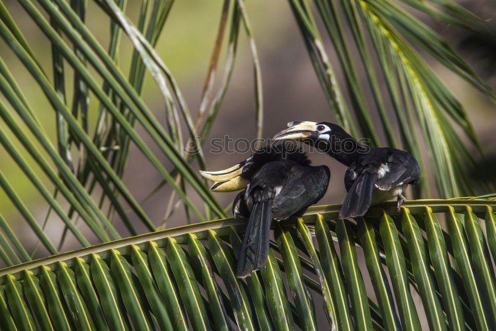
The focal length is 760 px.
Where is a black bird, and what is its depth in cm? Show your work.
Position in the image: (361, 164)
Endpoints: (288, 122), (404, 198)
Size in the image = sqrt((404 - 288)^2 + (198 - 122)^2) = 139 px
Actual size ≈ 34.0 cm
Distance from the camera = focal length * actual size / size in the image = 760 * 34.0 / 139 = 185.9 cm
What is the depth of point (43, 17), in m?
1.706
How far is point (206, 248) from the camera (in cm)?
166.8
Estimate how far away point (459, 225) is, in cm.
162.9
